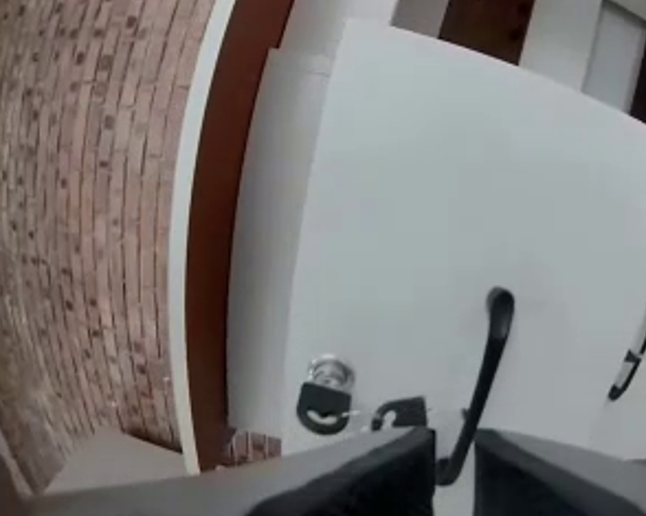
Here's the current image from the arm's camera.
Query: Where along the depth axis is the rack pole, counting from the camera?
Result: I don't see any rack pole in this image.
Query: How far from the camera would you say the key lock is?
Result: Approx. 0.149m.
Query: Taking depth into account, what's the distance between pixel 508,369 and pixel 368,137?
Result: Approx. 0.126m.
